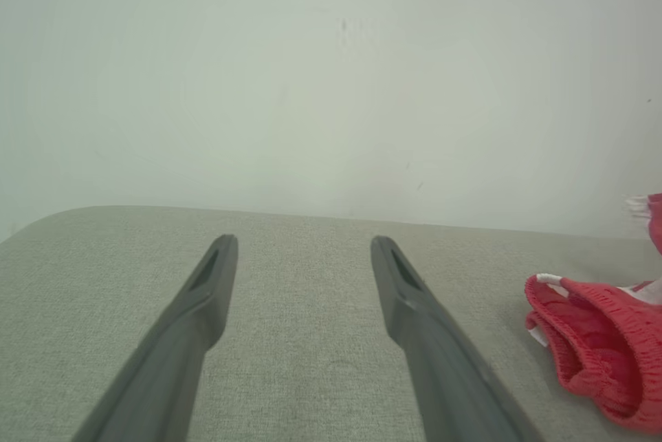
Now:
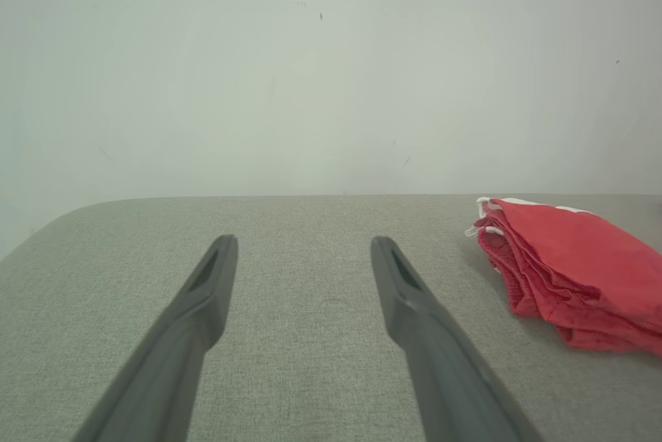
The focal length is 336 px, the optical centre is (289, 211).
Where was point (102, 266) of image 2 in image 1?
[75, 281]
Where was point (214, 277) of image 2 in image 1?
on the gripper
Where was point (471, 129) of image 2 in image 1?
[486, 146]
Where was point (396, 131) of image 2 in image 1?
[407, 143]
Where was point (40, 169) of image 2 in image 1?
[25, 160]
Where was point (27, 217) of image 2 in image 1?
[9, 210]
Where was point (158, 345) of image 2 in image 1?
on the gripper
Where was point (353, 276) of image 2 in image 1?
[361, 313]
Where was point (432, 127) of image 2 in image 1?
[446, 141]
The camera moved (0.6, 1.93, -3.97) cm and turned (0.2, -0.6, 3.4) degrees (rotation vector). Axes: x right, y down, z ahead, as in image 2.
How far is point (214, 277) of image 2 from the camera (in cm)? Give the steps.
Match in image 1: it moves with the camera, so can't triangulate
Estimated depth ≈ 8.8 cm
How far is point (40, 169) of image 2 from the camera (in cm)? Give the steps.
Match in image 1: (25, 160)
Lens distortion: too large to triangulate
Estimated depth ≈ 63.9 cm
